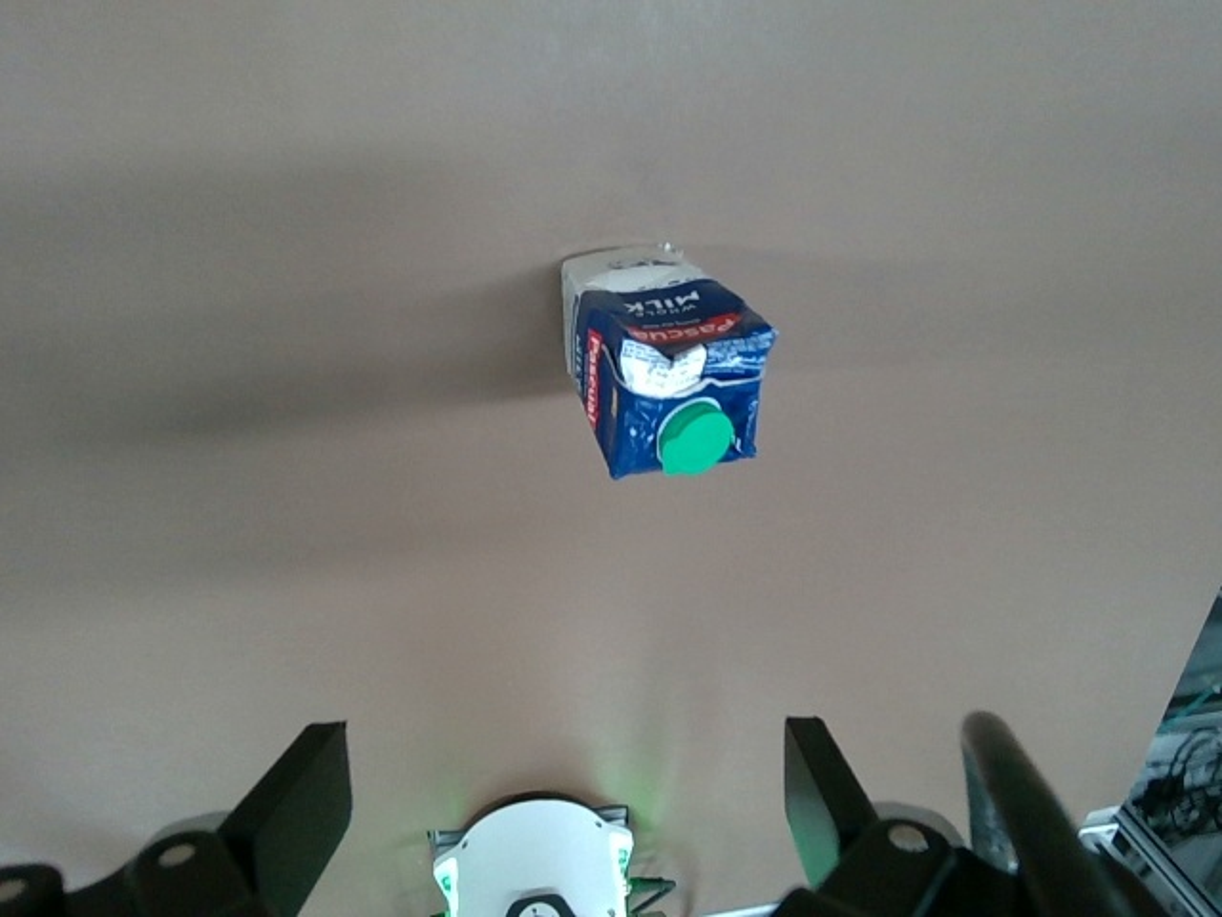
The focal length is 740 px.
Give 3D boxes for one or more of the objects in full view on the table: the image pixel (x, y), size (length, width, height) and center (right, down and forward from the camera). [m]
1. blue milk carton: [667, 363]; [0.072, 0.066, 0.206]; [0.014, -0.067, 0.386] m

